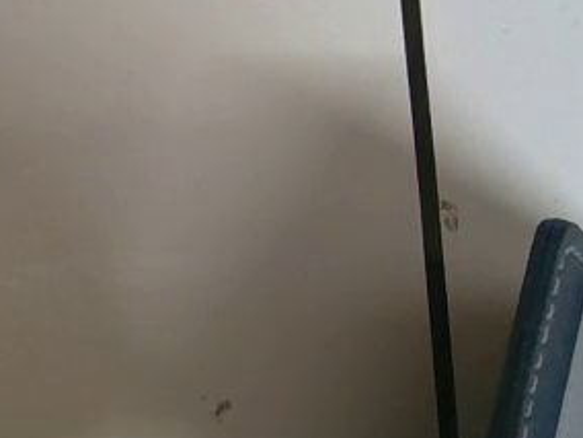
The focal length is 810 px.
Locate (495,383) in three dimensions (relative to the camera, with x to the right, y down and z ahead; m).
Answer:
(0.035, 0.028, 0.147)

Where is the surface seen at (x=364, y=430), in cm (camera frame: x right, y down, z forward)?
(1.1, 3.4, 13.2)

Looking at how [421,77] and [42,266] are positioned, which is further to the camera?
[421,77]

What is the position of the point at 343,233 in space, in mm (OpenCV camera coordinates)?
(8, 2, 131)

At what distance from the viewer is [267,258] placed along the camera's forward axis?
0.124m

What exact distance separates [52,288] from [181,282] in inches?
0.75

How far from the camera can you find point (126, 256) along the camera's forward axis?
11.3cm

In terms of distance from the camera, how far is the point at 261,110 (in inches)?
4.91

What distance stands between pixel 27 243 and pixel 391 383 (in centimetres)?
6.4

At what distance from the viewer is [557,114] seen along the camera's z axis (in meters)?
0.156

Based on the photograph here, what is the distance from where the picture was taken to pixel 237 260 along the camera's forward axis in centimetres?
12.2

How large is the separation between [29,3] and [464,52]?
7.5 centimetres

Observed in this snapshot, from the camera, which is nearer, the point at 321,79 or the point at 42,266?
the point at 42,266

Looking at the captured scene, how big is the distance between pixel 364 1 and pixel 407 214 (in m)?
0.035

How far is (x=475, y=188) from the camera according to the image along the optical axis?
14.6 cm

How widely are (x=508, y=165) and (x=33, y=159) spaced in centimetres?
8.4

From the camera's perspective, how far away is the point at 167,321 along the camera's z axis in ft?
0.380

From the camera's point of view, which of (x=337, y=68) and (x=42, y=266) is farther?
(x=337, y=68)

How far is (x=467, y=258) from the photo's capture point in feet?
0.473

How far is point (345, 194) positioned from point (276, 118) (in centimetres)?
1.7

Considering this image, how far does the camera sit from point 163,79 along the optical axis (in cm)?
11.6
